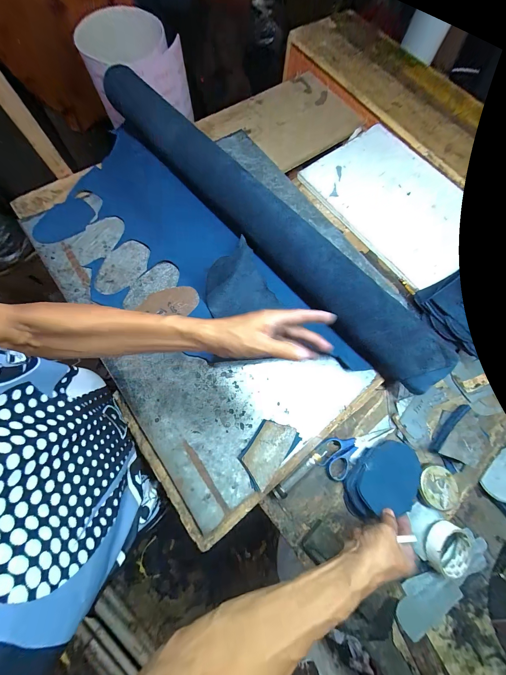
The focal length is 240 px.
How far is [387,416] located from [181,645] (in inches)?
18.53

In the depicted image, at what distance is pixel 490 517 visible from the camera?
47.7 cm

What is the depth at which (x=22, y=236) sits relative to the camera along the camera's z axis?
111.1 centimetres

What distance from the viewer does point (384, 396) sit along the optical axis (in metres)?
0.516

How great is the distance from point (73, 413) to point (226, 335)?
21.5 cm

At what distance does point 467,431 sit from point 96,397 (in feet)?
2.240

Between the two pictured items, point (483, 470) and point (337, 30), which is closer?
point (483, 470)

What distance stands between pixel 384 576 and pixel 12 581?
1.315 feet

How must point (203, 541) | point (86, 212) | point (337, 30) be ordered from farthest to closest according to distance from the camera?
point (337, 30)
point (86, 212)
point (203, 541)

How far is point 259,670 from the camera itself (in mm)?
240

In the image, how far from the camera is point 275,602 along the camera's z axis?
0.287m

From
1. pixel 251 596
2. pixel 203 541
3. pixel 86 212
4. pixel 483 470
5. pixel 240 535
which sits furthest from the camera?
pixel 240 535

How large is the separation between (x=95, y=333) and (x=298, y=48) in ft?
3.439

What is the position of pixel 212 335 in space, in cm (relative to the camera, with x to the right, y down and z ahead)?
(-4.9, -0.3, 28.5)

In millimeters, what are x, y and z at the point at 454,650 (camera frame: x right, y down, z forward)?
(353, 548, 415)

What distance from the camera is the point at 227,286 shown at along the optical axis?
1.723ft

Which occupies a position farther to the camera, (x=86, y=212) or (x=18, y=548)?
(x=86, y=212)

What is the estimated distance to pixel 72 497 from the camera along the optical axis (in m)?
0.254

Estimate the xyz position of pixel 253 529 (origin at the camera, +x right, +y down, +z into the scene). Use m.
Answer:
(0.004, 0.957, 1.182)

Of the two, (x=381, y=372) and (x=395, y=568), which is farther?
(x=381, y=372)

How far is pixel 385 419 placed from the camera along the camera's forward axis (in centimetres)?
50.4

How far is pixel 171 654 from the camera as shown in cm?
24.4

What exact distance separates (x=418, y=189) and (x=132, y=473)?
0.923m
